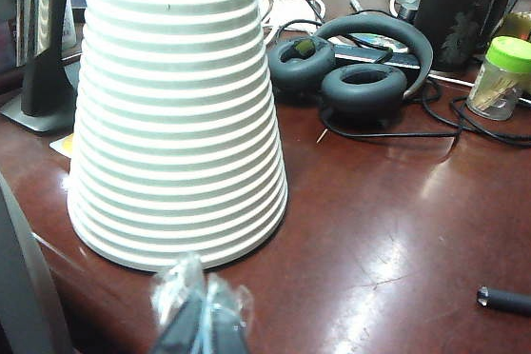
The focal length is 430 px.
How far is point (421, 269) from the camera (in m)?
0.30
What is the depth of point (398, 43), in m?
0.58
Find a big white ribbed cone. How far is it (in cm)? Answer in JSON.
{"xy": [178, 77], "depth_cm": 23.3}
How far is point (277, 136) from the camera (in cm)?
31.6
